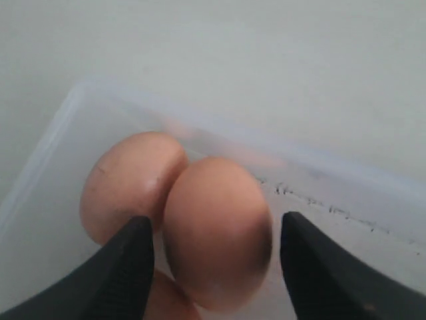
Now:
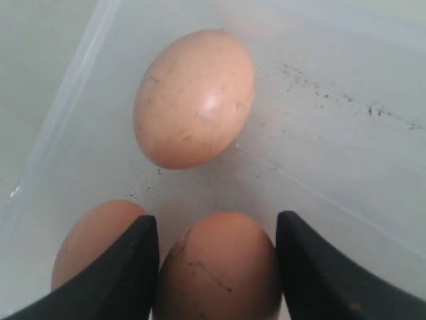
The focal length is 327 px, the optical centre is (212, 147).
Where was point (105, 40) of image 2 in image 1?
[65, 134]
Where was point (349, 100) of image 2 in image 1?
[263, 185]
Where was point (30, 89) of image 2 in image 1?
out of view
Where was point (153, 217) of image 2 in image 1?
on the gripper
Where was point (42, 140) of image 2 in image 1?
out of view
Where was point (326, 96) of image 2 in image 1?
hidden
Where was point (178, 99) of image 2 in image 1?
[120, 186]
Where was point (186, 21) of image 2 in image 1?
[136, 121]
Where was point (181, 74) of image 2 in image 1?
[123, 166]
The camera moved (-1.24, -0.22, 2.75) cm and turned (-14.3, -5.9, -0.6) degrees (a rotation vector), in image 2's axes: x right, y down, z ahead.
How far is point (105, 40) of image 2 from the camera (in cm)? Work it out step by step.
Match in image 1: (65, 134)
Lens distortion: small
Without the rotation = (65, 134) rotated by (14.3, 5.9, 0.6) degrees = (99, 50)
Disparity in y = 50 - 40 = 10 px
Pixels from centre = 50 - 147 = -97 px
Depth = (focal length * move down - pixels from centre * move ahead) / disparity = (327 * (-0.22) - (-97) * 2.75) / 10 = (-71.94 - (-266.75)) / 10 = 194.81 / 10 = 19.5 cm
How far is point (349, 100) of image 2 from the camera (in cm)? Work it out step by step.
Match in image 1: (263, 185)
Lens distortion: small
Without the rotation = (263, 185) rotated by (14.3, 5.9, 0.6) degrees = (299, 104)
Disparity in x = 299 - 349 = -50 px
Pixels from centre = 299 - 212 = 87 px
Depth = (focal length * move right - pixels from centre * move ahead) / disparity = (327 * (-1.24) - 87 * 2.75) / (-50) = (-405.48 - 239.25) / (-50) = -644.73 / (-50) = 12.9 cm
